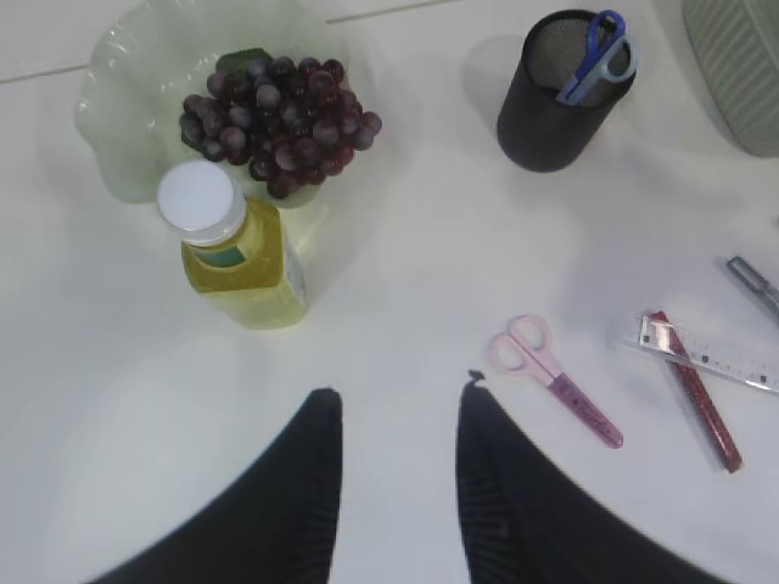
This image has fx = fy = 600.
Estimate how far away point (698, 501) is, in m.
0.452
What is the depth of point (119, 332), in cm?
48.4
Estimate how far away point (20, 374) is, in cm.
47.5
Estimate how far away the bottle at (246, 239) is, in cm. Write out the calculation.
Physical size: about 6.3 cm
Edge pixels: (184, 266), (281, 225)
Size in the image = sqrt((281 - 184)^2 + (266 - 225)^2) = 105 px
Distance from the camera = focal length * physical size / size in the image = 600 * 6.3 / 105 = 36.0 cm
